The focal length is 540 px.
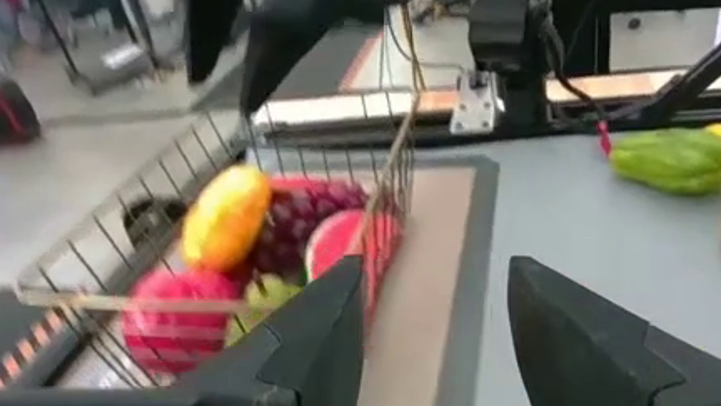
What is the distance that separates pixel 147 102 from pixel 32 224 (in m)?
1.212

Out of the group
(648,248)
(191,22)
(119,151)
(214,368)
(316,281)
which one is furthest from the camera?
(119,151)

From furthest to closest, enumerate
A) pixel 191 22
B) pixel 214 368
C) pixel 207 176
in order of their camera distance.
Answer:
pixel 207 176 > pixel 191 22 > pixel 214 368

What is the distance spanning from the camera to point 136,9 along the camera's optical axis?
3943 mm

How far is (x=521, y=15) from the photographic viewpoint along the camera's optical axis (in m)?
0.511

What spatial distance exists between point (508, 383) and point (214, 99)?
3.313 m

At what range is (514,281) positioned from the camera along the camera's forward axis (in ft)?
0.323

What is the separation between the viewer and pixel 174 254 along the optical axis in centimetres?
53.9

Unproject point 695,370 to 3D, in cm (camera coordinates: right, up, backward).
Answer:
(3.9, -1.9, -6.0)

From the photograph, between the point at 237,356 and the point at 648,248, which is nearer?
the point at 237,356

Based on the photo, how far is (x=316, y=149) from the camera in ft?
2.150

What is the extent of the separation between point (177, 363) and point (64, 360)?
0.376ft

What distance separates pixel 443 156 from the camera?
610mm

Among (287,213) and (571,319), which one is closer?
(571,319)

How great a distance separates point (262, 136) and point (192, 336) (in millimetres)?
364

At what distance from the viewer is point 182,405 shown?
3.6cm

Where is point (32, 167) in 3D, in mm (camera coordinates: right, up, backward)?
(-1889, 205, -3191)

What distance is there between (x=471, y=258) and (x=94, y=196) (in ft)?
8.867

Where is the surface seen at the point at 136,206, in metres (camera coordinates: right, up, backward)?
(-0.234, -0.003, -0.578)

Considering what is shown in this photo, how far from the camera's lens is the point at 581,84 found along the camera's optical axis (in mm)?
674

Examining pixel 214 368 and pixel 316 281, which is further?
pixel 316 281

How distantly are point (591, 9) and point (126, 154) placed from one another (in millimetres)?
2738

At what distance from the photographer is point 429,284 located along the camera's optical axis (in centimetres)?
45.2
